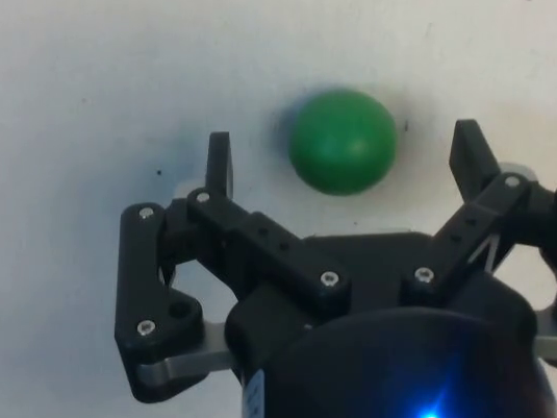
the ball seen at column 342, row 140/the spot at column 429, row 206 farther from lens: spot at column 429, row 206
true distance the ball seen at column 342, row 140 to the spot at column 391, row 211 (centimeters): 7.9
deeper object, the spot at column 15, row 181 vs the spot at column 314, row 24: spot at column 15, row 181
